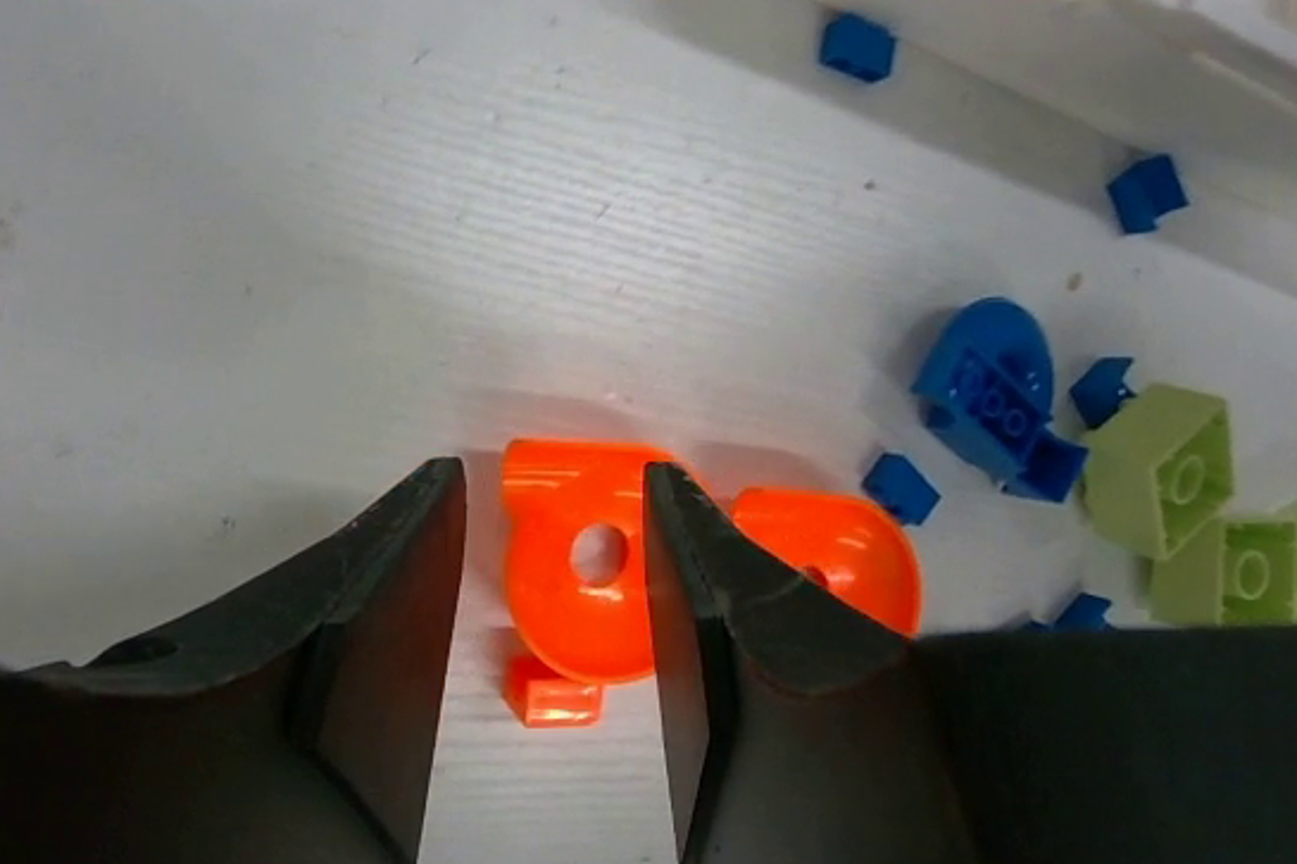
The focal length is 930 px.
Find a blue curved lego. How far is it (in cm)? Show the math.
Position in the image: (986, 377)
Edge pixels: (959, 312), (1026, 495)
Size in pixels = √((1026 − 959)² + (495 − 312)²) = 195 px
Actual size ≈ 4.9 cm
Depth = focal length × actual size ÷ size in pixels = 930 × 4.9 ÷ 195 = 23.4 cm
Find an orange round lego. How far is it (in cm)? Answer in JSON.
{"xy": [838, 539], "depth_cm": 20.3}
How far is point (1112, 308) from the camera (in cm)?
25.6
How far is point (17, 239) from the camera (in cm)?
16.1
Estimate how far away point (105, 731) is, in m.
0.045
